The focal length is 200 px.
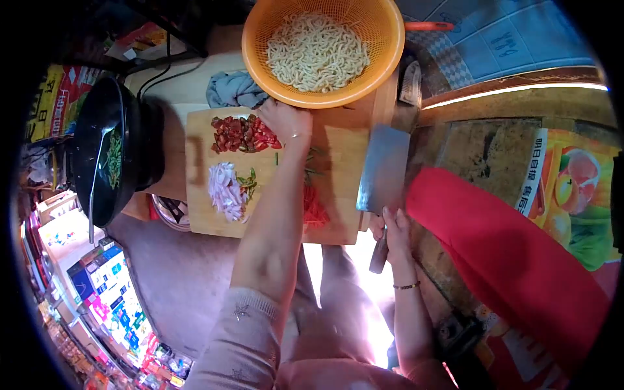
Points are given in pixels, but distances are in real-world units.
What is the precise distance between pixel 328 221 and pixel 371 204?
0.380 ft

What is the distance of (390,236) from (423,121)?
1.754 feet

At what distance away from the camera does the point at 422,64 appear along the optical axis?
1.495ft

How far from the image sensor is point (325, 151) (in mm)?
423

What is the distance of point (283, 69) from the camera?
1.048ft

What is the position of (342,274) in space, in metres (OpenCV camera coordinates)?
(0.064, 0.234, 0.629)

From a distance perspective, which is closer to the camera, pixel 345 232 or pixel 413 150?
pixel 345 232

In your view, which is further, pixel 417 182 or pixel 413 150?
pixel 413 150

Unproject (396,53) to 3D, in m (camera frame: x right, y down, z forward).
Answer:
(0.117, -0.240, 0.237)

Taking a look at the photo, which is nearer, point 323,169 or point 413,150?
point 323,169

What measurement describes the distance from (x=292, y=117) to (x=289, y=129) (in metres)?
0.024

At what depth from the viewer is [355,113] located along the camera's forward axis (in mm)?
409

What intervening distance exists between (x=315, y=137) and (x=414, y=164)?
43.0 cm

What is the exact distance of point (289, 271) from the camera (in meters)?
0.243

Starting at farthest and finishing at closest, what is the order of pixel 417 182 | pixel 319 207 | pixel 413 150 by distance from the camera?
pixel 413 150, pixel 319 207, pixel 417 182

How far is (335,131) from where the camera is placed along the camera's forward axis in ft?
1.355

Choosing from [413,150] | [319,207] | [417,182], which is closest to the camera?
[417,182]

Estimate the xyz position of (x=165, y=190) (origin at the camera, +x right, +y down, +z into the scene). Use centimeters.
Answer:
(-45.8, -3.8, 45.0)

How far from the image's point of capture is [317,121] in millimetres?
410

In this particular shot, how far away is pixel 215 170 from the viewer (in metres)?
0.408

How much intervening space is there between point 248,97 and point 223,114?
0.074 metres

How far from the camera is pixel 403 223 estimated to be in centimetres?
37.4

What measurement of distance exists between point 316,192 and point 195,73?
0.474 meters
